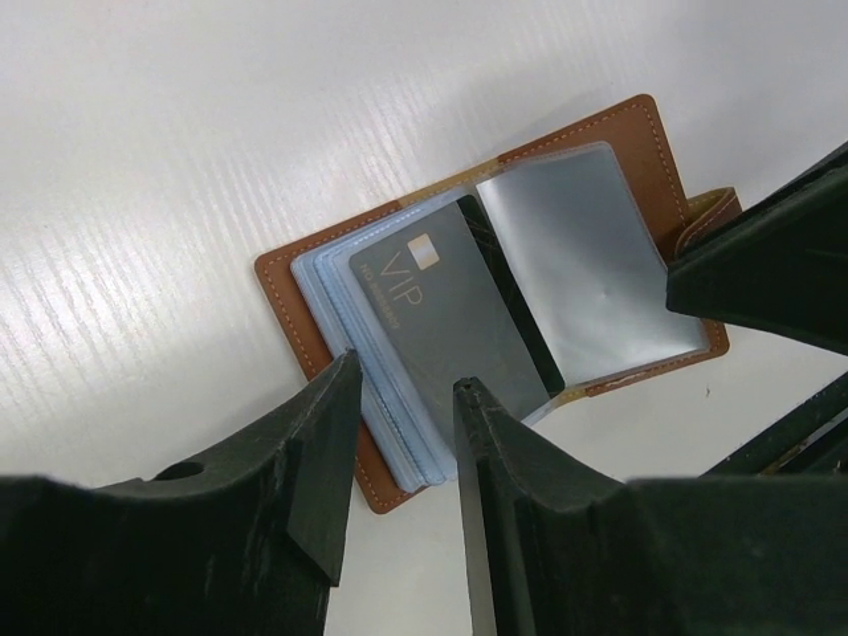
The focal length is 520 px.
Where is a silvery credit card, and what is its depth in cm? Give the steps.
Position in the image: (425, 278)
Edge pixels: (398, 355), (504, 302)
Span in the image = sqrt((504 - 398)^2 + (355 - 302)^2) = 119 px
Actual span ≈ 4.5 cm
Depth = focal length * actual span / span in the image = 520 * 4.5 / 119 = 19.7 cm
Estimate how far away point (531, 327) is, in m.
0.199
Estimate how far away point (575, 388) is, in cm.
20.8
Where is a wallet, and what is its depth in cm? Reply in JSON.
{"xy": [628, 129], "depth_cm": 18.0}
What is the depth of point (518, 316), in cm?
19.7
